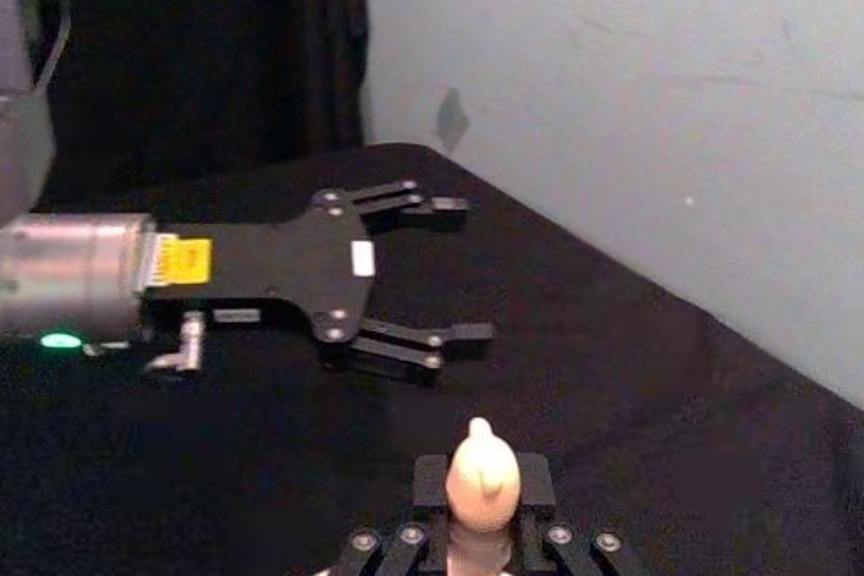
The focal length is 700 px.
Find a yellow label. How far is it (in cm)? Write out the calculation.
Location: (183, 259)
Edge pixels: (157, 261), (210, 261)
Apparent span = 210 − 157 = 53 px
True span ≈ 2.2 cm
Distance from the camera = focal length × true span / apparent span = 700 × 2.2 / 53 = 29.1 cm
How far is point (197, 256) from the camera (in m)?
0.300
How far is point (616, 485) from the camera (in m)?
0.374
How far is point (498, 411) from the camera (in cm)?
42.5
